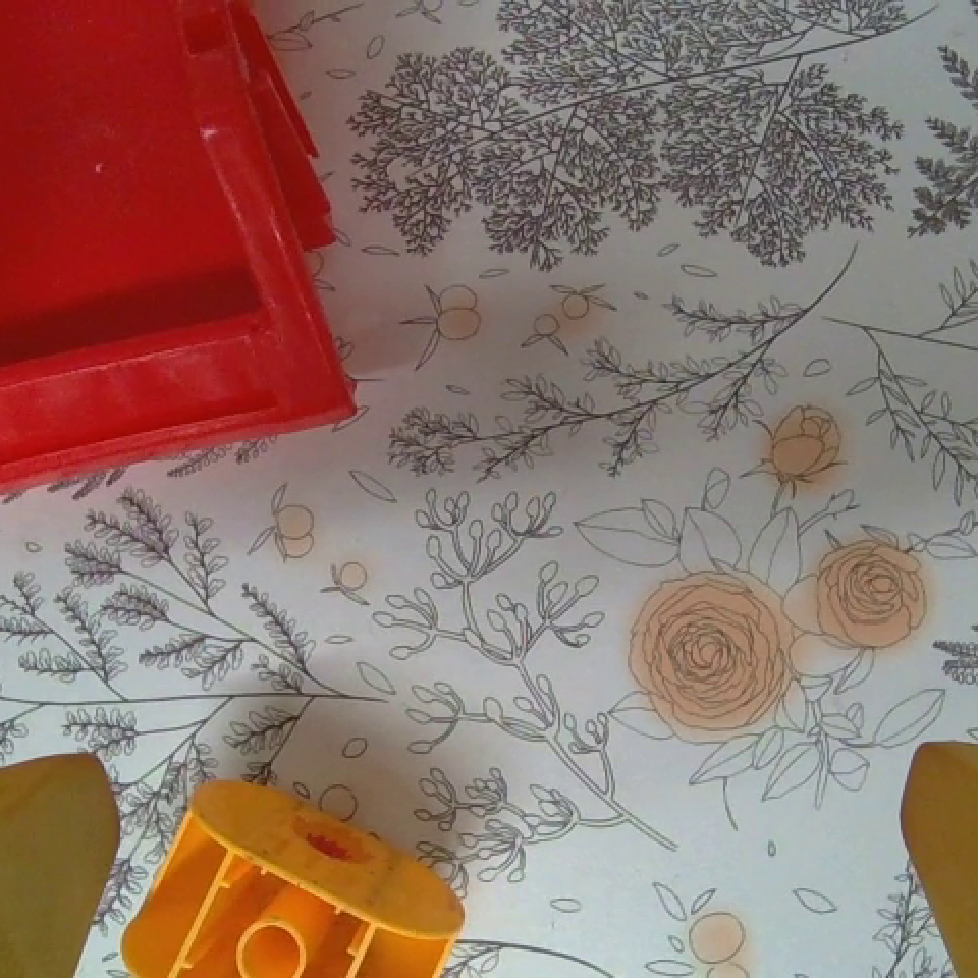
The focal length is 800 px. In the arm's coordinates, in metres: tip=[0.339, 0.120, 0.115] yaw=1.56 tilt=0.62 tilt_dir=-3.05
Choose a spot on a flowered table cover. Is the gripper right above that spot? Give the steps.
Flowered table cover: pixel (732, 487)
Where the gripper would land: (536, 710)
Offset right in the image: about 0.050 m
Offset up in the image: about 0.054 m
Image right, in the arm's axes = (cos(yaw), sin(yaw)) = (cos(1.56), sin(1.56)) = (0.011, 1.000)
Image up, in the arm's axes = (-sin(yaw), cos(yaw)) = (-1.000, 0.011)
Move = offset right * image right + offset up * image up = 0.050 * (0.011, 1.000) + 0.054 * (-1.000, 0.011) = (-0.053, 0.051) m
New position = tip + move = (0.339, 0.120) + (-0.053, 0.051) = (0.286, 0.171) m
Length of the move = sqrt((-0.053)^2 + 0.051^2) = 0.074 m
Lined up (within 0.02 m)? 0.074 >= 0.02, so no
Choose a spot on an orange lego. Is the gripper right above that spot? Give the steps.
Orange lego: pixel (272, 891)
Where the gripper would land: (536, 710)
Offset right in the image: about -0.053 m
Offset up in the image: about -0.033 m
Image right, in the arm's axes = (cos(yaw), sin(yaw)) = (cos(1.56), sin(1.56)) = (0.011, 1.000)
Image up, in the arm's axes = (-sin(yaw), cos(yaw)) = (-1.000, 0.011)
Move = offset right * image right + offset up * image up = -0.053 * (0.011, 1.000) + (-0.033) * (-1.000, 0.011) = (0.032, -0.053) m
New position = tip + move = (0.339, 0.120) + (0.032, -0.053) = (0.371, 0.067) m
Length of the move = sqrt(0.032^2 + (-0.053)^2) = 0.062 m
Lined up (within 0.02 m)? 0.062 >= 0.02, so no
